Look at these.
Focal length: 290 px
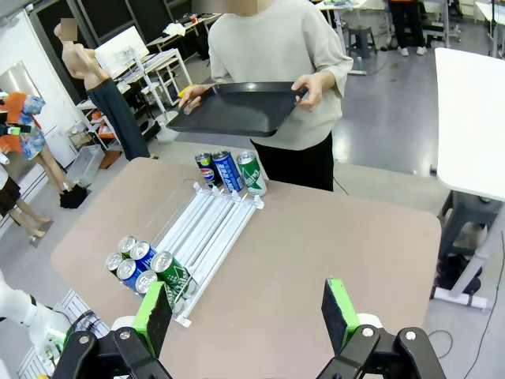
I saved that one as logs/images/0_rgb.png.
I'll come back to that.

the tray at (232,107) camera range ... 82.7 cm
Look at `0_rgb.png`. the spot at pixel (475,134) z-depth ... 73.2 cm
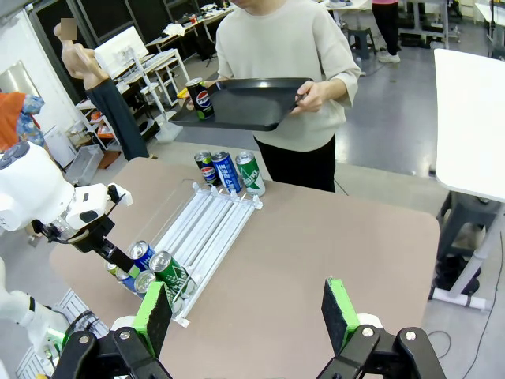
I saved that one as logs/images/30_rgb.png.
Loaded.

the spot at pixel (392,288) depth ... 51.9 cm
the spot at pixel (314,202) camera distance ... 73.1 cm
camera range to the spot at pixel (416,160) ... 192.6 cm
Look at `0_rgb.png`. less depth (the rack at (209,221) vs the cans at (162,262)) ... the cans
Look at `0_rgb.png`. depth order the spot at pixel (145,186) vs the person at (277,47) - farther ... the spot at pixel (145,186)
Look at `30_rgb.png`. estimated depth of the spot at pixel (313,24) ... 67.6 cm
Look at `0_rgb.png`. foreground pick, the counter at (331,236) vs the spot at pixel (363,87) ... the counter at (331,236)
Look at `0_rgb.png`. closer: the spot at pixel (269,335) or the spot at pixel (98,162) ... the spot at pixel (269,335)
